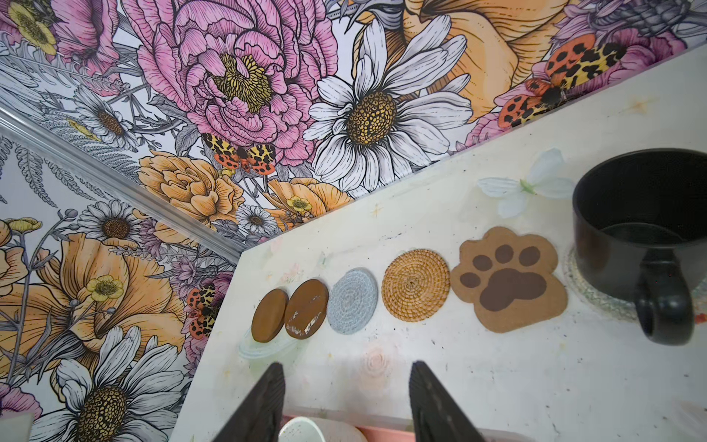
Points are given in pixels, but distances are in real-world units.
- pixel (267,108) → pixel (274,148) length: 3.3 in
- measured depth of the pale woven coaster at (596,303): 9.3 in
- pixel (214,351) camera depth: 24.6 in
- more distant: pixel (210,340) or pixel (267,108): pixel (210,340)
- more distant: pixel (275,405) or pixel (544,158): pixel (544,158)
- pixel (408,144) depth estimate: 18.7 in
- pixel (274,148) camera range: 20.6 in
